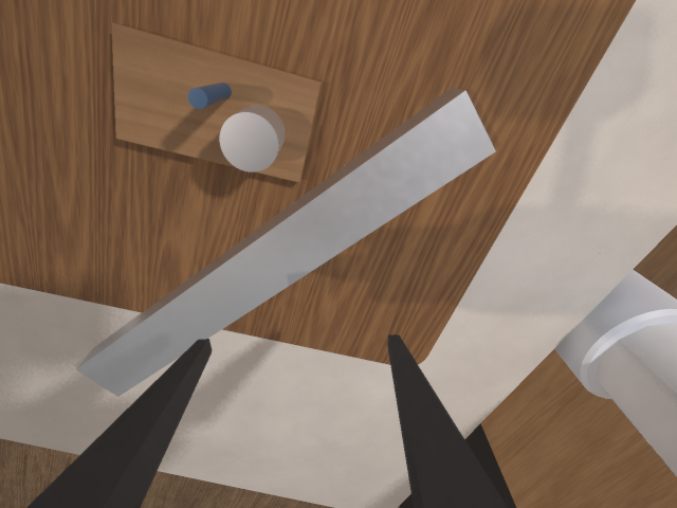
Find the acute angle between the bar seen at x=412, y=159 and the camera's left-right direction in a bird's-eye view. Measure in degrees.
36
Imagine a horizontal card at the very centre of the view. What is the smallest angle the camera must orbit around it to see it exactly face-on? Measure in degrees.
29
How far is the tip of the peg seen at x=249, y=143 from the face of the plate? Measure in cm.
2.8
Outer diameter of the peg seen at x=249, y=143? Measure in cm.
2.6
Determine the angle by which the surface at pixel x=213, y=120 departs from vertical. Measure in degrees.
90
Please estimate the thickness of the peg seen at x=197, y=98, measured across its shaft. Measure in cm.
0.8
